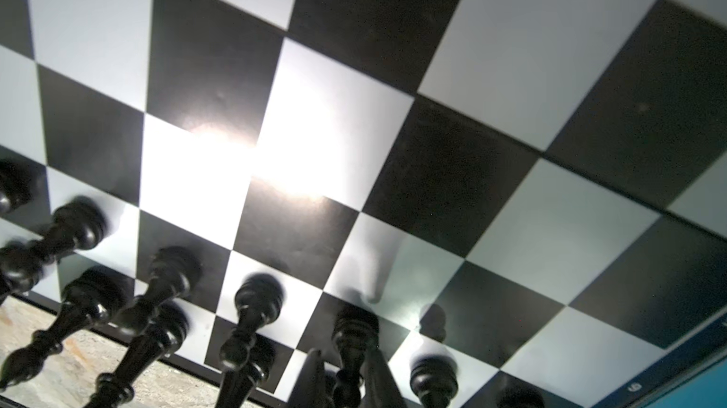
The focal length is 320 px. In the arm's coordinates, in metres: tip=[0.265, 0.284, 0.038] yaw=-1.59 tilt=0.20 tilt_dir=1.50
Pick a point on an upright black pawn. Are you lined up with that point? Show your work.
Upright black pawn: pixel (350, 343)
Spot straight below the gripper: (343, 345)
Offset right in the image ≈ 0.002 m
Offset up in the image ≈ 0.000 m
Image right, in the arm's axes = (cos(yaw), sin(yaw)) = (cos(-1.59), sin(-1.59)) = (-0.019, -1.000)
Image up, in the arm's axes = (-sin(yaw), cos(yaw)) = (1.000, -0.019)
Move = offset right * image right + offset up * image up = 0.002 * (-0.019, -1.000) + 0.000 * (1.000, -0.019) = (0.000, -0.002) m
Goal = tip + move = (0.265, 0.284) + (0.000, -0.002) = (0.265, 0.282) m
Length of the move = sqrt(0.000^2 + (-0.002)^2) = 0.002 m
Lined up (within 0.02 m)? 0.002 < 0.02, so yes
